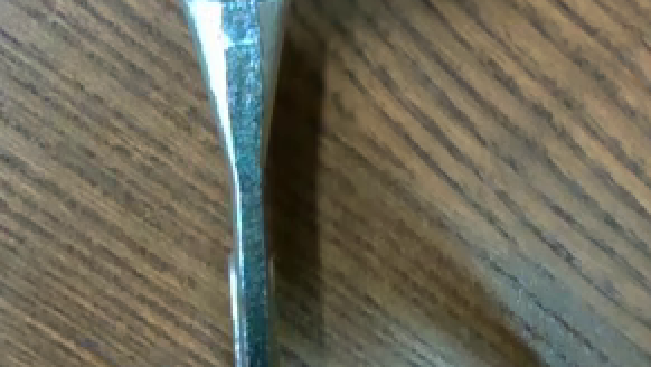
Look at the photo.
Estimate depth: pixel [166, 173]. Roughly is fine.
approx. 4in
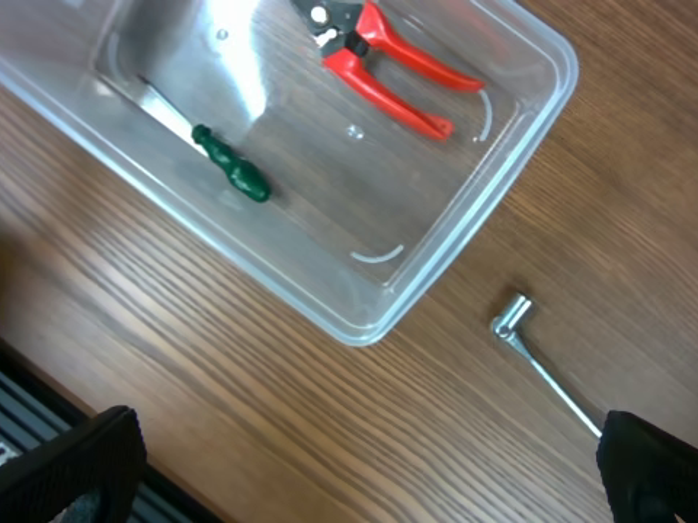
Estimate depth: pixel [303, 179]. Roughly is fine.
approx. 14in
